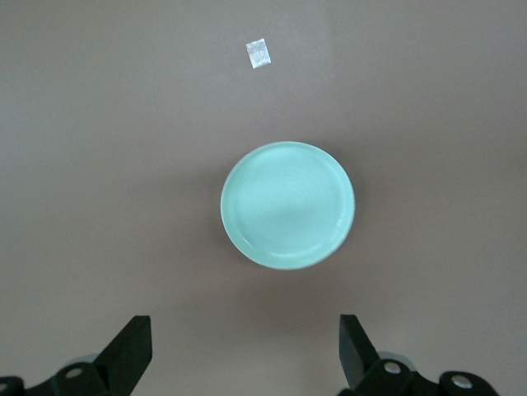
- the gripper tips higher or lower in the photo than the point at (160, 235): lower
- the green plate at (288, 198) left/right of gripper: right
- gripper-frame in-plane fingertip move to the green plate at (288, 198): 0.041 m right and 0.041 m up
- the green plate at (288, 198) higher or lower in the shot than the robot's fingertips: higher
